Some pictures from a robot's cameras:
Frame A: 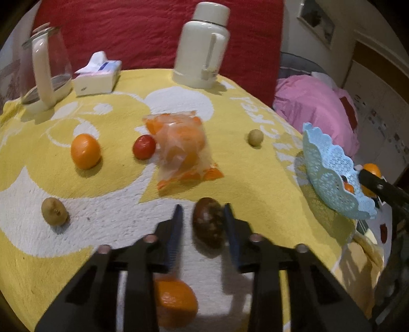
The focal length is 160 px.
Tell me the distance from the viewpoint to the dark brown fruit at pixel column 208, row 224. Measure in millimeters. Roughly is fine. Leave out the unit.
107
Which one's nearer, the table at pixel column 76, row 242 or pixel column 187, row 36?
table at pixel column 76, row 242
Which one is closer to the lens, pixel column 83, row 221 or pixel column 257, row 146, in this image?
pixel column 83, row 221
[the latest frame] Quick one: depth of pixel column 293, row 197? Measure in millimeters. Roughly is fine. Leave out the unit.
187
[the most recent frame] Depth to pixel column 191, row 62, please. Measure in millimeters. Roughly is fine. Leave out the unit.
320
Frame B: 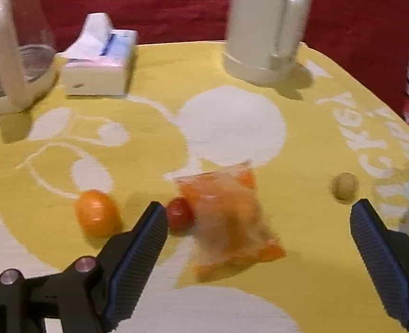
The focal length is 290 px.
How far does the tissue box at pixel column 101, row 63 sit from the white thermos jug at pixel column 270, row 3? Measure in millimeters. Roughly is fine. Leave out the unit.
243
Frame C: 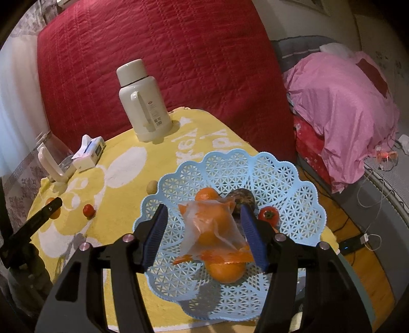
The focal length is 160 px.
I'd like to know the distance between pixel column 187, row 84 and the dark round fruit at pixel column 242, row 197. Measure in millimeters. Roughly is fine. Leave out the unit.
861
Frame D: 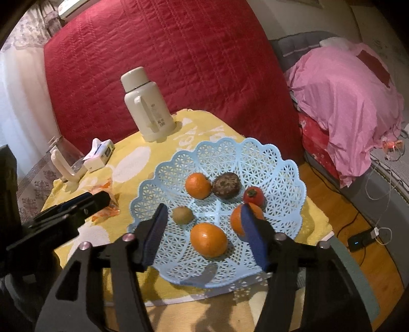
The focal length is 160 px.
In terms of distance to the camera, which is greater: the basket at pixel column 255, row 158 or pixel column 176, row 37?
pixel column 176, row 37
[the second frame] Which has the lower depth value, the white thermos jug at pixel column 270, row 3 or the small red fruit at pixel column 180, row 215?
small red fruit
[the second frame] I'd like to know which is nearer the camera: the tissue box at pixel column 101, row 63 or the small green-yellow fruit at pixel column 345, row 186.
small green-yellow fruit
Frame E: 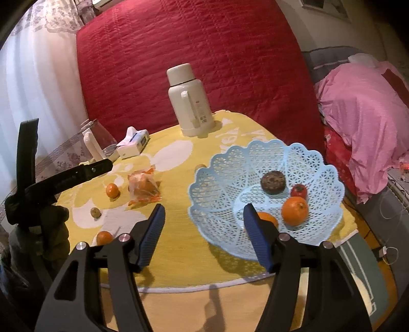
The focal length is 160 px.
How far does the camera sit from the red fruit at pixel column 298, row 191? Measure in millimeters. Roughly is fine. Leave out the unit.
192
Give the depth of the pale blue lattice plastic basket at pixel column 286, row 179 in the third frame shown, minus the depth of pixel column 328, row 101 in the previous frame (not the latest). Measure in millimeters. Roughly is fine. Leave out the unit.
-479
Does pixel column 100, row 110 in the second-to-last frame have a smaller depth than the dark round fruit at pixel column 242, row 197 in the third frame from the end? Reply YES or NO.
NO.
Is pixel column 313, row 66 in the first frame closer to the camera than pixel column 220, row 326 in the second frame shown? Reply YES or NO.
NO.
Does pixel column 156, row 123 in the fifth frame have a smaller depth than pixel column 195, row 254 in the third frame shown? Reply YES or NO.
NO.
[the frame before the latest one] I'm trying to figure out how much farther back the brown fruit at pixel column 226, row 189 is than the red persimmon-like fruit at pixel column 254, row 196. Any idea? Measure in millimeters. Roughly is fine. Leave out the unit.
31
